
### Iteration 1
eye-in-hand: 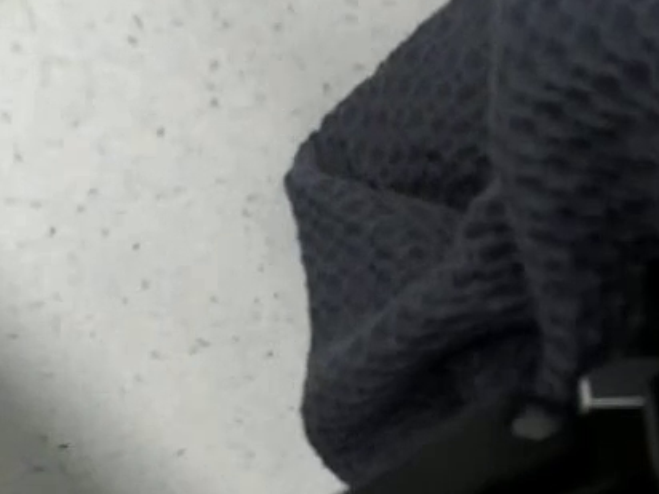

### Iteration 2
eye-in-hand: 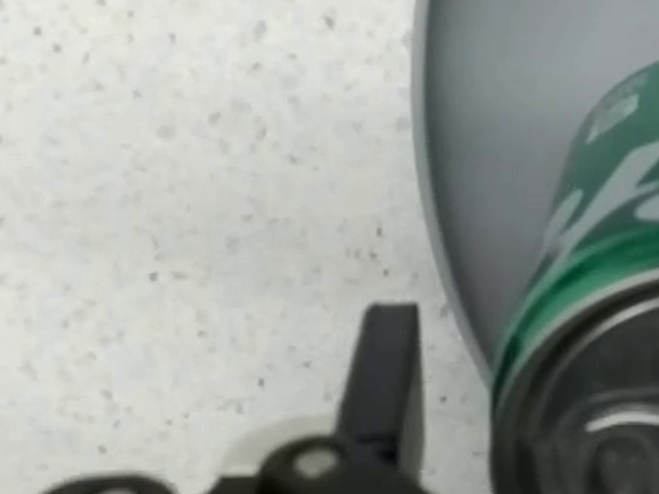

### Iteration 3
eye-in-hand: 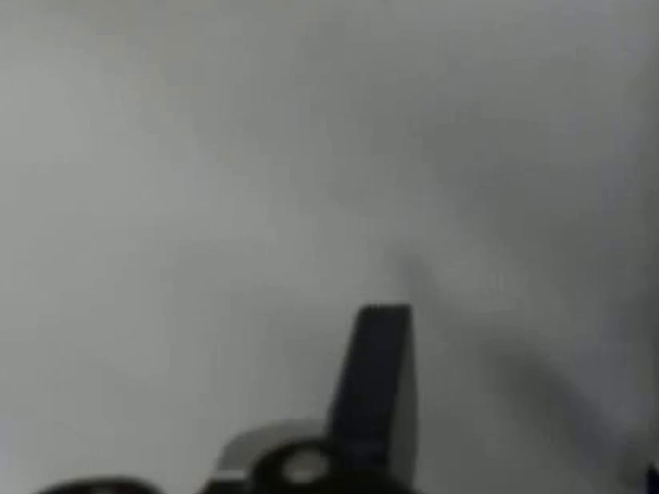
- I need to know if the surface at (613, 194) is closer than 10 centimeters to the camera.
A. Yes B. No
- B.
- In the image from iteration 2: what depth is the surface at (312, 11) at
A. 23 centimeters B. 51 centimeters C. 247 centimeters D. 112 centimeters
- A.
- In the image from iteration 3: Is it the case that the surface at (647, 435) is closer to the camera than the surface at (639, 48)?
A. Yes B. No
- B.
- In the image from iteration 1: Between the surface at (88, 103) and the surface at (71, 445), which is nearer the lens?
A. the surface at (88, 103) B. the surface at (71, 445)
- A.
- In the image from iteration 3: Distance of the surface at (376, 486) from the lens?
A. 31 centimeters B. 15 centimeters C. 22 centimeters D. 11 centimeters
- D.
